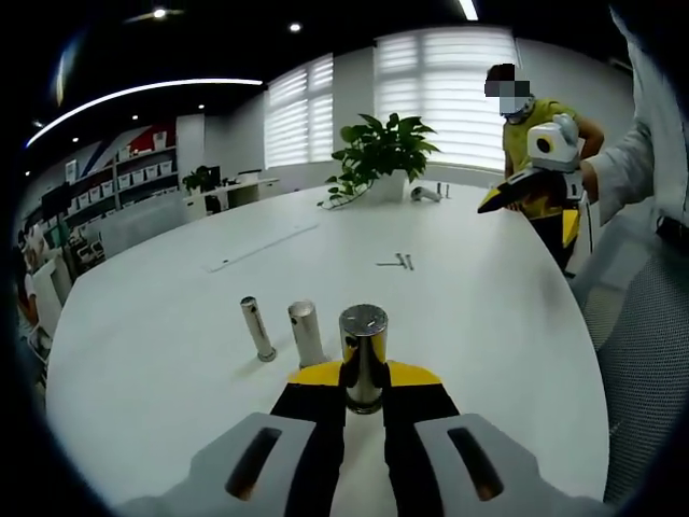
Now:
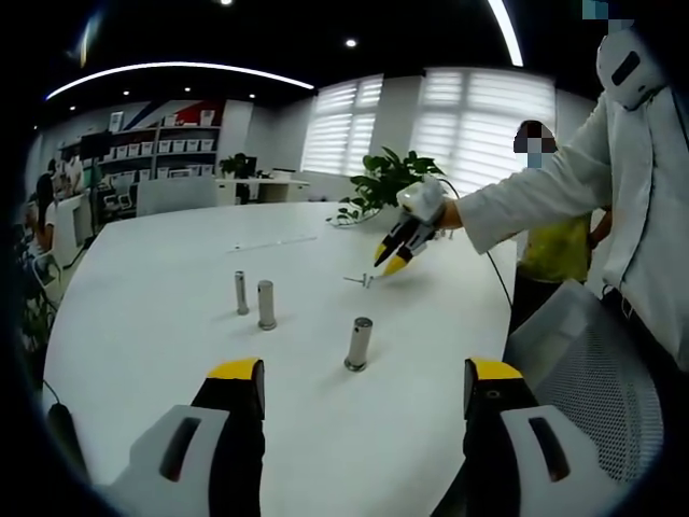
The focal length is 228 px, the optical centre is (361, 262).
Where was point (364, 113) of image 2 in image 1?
[320, 96]
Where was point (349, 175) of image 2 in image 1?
[316, 160]
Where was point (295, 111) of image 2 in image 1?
[248, 111]
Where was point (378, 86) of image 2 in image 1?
[329, 66]
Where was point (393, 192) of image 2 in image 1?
[384, 159]
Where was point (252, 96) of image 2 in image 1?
[201, 107]
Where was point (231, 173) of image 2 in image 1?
[197, 188]
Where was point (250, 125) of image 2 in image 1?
[205, 137]
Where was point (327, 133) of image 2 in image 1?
[286, 124]
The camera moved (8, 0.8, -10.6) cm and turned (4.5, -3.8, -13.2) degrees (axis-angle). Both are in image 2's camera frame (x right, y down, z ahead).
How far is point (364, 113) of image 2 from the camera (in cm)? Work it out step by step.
Same point in image 1: (320, 96)
Lens distortion: too large to triangulate
Depth by eye: about 294.1 cm
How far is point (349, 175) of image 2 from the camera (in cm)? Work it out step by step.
Same point in image 1: (316, 160)
Lens distortion: too large to triangulate
Depth by eye: about 331.4 cm
